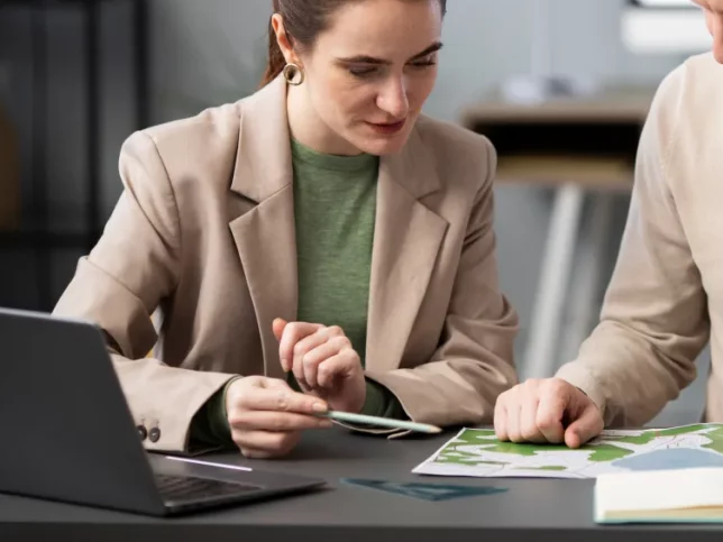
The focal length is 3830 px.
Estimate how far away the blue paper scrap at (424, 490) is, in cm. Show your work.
Opposite edges: (343, 482), (505, 491)
Physical size ≈ 14.6 cm
Size in pixels = √((505 - 343)² + (491 - 482)²) = 162 px
Depth = focal length · physical size / size in pixels = 3830 · 14.6 / 162 = 345.2 cm
